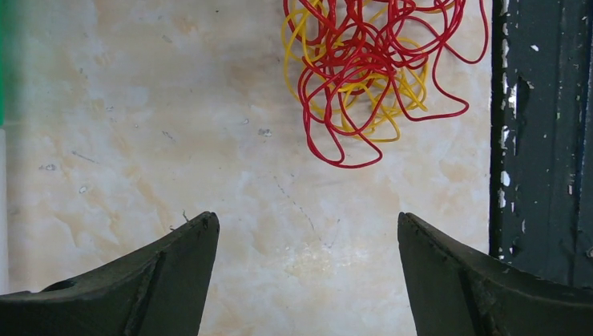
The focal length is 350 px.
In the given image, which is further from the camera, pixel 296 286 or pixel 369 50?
pixel 296 286

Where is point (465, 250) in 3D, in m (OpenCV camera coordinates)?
(0.050, 0.025, 0.100)

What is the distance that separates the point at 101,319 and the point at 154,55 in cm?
19.7

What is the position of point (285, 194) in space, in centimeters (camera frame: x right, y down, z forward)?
(-0.8, 1.9, 24.8)

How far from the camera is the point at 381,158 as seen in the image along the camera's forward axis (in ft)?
0.817

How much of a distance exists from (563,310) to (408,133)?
0.677 feet

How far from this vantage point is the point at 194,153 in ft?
0.785

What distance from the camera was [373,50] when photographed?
0.222m

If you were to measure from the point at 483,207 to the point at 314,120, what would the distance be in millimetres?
148

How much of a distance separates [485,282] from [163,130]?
0.699 feet

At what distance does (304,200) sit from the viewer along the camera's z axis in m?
0.250

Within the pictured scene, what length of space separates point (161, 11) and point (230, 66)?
54 millimetres

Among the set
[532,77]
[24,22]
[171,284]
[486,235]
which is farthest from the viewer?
[486,235]

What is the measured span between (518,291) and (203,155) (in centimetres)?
20.5

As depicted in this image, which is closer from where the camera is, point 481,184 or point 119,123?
point 119,123

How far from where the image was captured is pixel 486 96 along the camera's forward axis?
24.7 cm

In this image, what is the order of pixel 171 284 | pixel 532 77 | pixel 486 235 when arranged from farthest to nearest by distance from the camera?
pixel 486 235
pixel 532 77
pixel 171 284

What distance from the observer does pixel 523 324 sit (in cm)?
6.0

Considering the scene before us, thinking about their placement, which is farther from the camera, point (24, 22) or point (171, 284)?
point (24, 22)

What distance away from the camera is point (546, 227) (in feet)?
0.866

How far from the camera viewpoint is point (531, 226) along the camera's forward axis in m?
0.264

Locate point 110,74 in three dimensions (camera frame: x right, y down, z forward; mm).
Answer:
(-120, -60, 227)

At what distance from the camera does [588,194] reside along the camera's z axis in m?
0.258
